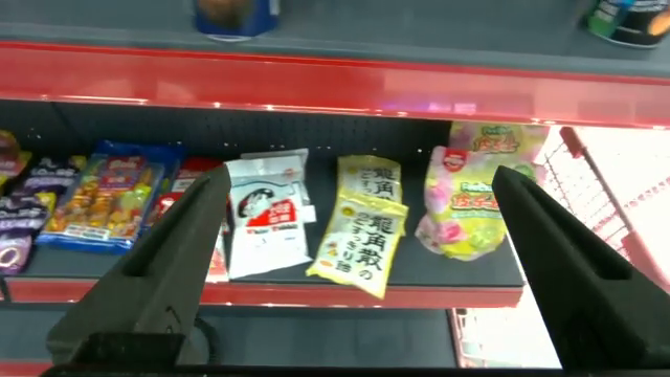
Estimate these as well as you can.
distance camera the cart at pixel (618, 178)
A) 963 mm
B) 492 mm
C) 251 mm
D) 128 mm
B
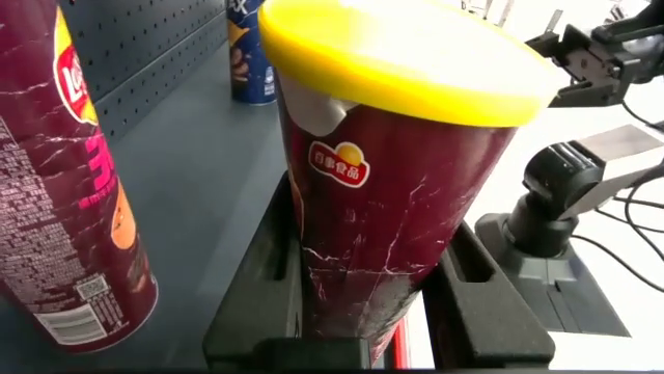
distance camera the spot at pixel (26, 284)
A) 160 mm
B) 328 mm
C) 470 mm
D) 229 mm
A
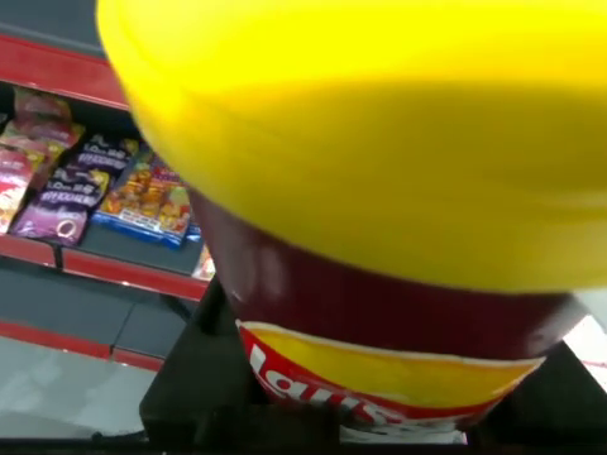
distance camera the spot at pixel (129, 355)
A) 1038 mm
B) 1680 mm
C) 2721 mm
A
